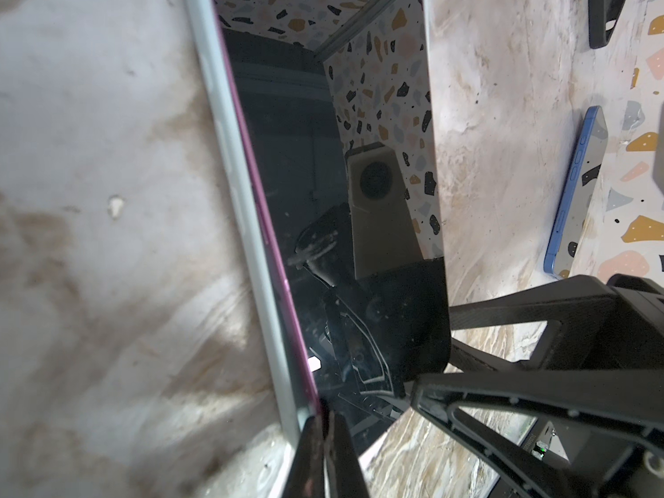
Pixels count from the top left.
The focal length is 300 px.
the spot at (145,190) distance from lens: 66 millimetres.
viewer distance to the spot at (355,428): 108 millimetres.
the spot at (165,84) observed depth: 66 millimetres.
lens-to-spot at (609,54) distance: 308 millimetres.
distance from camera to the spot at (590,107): 278 millimetres.
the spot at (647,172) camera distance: 460 millimetres.
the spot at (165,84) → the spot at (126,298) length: 45 millimetres.
